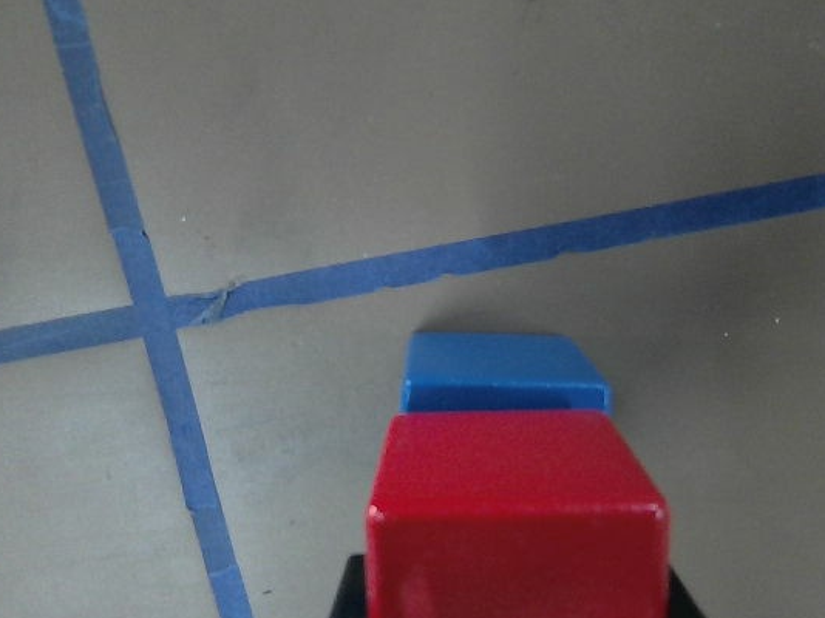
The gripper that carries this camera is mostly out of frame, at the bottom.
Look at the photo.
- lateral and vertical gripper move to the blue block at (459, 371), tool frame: left by 0.010 m / up by 0.046 m
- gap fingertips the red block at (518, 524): 0.047 m
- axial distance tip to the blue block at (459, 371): 0.019 m
